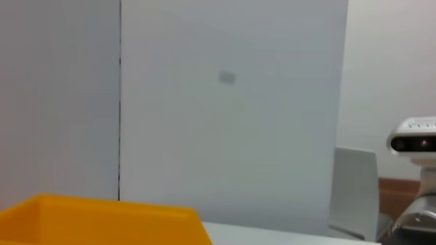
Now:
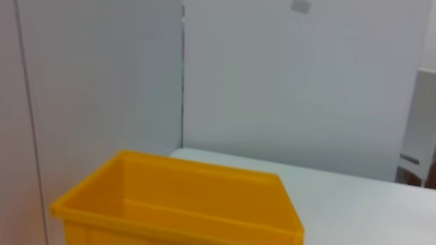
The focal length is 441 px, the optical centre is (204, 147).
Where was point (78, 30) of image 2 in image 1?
[0, 77]
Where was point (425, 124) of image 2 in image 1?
[364, 200]
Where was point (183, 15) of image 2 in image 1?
[117, 84]
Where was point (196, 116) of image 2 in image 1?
[132, 181]
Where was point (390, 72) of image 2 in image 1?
[310, 134]
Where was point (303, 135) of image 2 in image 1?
[237, 197]
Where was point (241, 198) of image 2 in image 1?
[158, 235]
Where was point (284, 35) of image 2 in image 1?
[212, 101]
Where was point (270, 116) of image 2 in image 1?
[204, 178]
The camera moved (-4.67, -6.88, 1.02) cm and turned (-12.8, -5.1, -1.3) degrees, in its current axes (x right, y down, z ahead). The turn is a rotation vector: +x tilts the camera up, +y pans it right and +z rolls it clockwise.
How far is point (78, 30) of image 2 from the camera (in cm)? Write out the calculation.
In image 1: (0, 77)
Lens distortion: small
With the camera's turn undone = (0, 77) rotated by (12.8, 5.1, 1.3) degrees = (38, -29)
Parallax in y = -29 - 30 = -59 px
Pixels from centre = -29 - 147 = -176 px
Depth = (focal length × move down - pixels from centre × move ahead) / parallax = (441 × (-6.88) - (-176) × 1.02) / (-59) = (-3034.08 - (-179.52)) / (-59) = -2854.56 / (-59) = 48.4 cm
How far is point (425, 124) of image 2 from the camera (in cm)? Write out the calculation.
In image 1: (364, 200)
Lens distortion: small
With the camera's turn undone = (364, 200) rotated by (12.8, 5.1, 1.3) degrees = (409, 105)
Parallax in y = 105 - 124 = -19 px
Pixels from centre = 105 - 147 = -42 px
Depth = (focal length × move down - pixels from centre × move ahead) / parallax = (441 × (-6.88) - (-42) × 1.02) / (-19) = (-3034.08 - (-42.84)) / (-19) = -2991.24 / (-19) = 157.4 cm
